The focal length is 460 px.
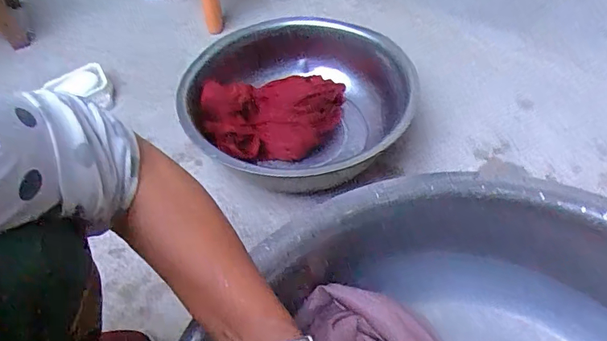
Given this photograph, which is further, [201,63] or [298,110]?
[201,63]

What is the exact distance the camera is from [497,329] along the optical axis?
51.8cm

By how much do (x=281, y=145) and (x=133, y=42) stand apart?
1.951ft

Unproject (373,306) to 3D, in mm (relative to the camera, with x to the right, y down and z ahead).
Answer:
(75, 145, 489)

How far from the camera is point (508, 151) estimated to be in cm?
72.6

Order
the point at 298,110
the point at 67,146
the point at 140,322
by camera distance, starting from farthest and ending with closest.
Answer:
the point at 298,110 → the point at 140,322 → the point at 67,146

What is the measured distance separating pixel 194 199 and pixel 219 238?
0.038m

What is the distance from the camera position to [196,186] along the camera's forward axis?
36.1 centimetres

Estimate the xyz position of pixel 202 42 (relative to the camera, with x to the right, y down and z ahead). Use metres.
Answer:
(-0.222, -0.282, 1.008)

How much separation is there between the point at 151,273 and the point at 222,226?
0.341 m

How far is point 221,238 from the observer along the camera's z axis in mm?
339

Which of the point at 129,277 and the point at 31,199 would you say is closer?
the point at 31,199

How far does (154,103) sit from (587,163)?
80.5 centimetres

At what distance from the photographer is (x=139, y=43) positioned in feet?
3.615

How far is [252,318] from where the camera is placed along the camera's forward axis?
309mm

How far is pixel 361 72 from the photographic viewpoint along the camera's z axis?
83.1 cm

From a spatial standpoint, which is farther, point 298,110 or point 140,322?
point 298,110

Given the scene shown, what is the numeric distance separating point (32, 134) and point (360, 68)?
25.49 inches

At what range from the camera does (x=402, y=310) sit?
489 mm

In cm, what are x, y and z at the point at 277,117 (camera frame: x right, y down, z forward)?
(-4.3, -8.9, 76.0)

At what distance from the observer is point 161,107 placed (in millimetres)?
948

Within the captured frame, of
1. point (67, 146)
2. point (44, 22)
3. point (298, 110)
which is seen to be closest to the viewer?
point (67, 146)

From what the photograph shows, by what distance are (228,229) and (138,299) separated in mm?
349
